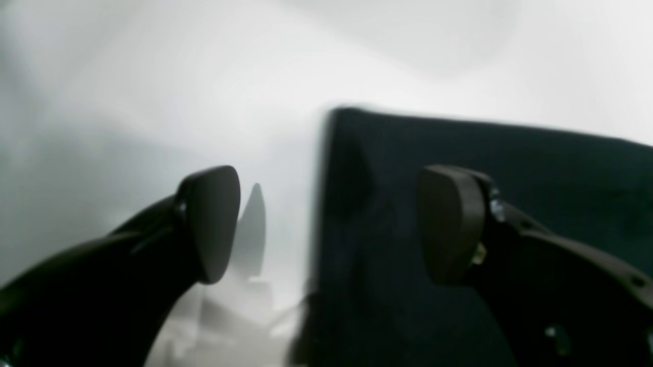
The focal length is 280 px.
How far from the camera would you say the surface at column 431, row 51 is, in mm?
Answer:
160
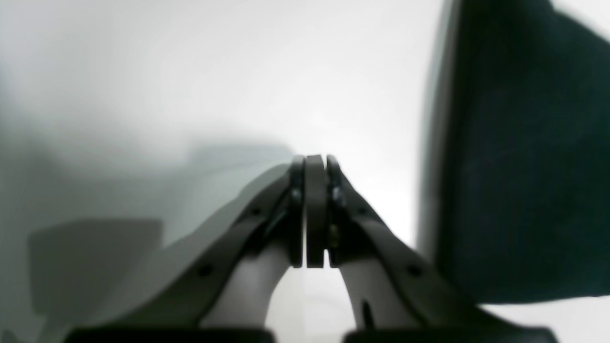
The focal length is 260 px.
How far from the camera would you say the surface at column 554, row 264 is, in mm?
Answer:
164
